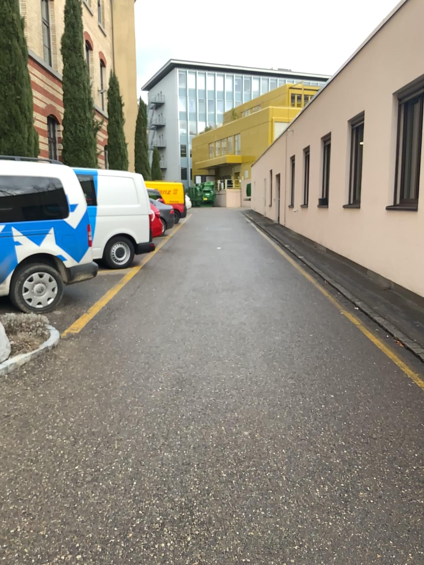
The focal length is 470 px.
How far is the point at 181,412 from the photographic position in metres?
3.29

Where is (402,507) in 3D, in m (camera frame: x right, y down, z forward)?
(0.96, 1.16, 2.36)

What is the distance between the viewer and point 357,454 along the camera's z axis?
9.23 ft

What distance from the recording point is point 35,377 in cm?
383

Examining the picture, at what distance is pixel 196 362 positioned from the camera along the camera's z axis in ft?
13.9

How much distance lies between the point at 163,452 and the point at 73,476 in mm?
527

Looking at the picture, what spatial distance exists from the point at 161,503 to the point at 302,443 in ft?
3.27

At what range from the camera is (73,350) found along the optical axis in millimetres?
4473

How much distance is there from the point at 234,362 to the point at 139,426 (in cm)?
133

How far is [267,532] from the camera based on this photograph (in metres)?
2.18

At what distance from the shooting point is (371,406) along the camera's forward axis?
3461 millimetres

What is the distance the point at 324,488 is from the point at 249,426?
72cm

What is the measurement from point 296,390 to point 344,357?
3.00 feet

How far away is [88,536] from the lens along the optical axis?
6.97ft

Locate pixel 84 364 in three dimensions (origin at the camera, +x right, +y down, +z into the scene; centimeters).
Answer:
(-112, 77, 415)

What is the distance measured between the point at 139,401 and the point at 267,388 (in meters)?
1.00

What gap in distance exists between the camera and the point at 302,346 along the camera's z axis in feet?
15.0

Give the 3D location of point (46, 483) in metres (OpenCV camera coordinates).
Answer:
(-0.86, 1.09, 2.47)
